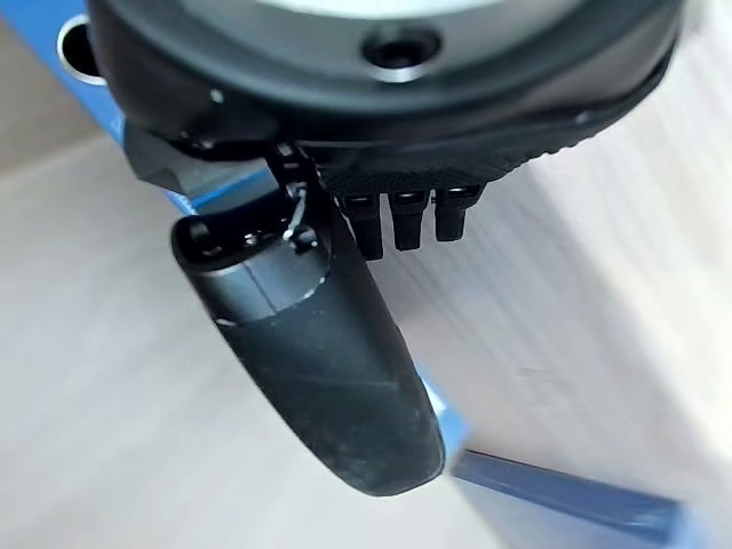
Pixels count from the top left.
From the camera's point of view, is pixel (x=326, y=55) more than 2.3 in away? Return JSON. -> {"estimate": false}
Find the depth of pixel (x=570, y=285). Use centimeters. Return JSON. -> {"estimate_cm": 18.2}
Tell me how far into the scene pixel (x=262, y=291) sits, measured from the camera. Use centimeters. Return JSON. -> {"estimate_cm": 6.4}
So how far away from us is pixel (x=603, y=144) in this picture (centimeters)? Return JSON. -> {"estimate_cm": 13.4}
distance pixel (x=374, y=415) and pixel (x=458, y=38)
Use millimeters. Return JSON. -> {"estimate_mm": 80}
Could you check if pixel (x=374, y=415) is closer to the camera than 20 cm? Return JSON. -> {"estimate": true}
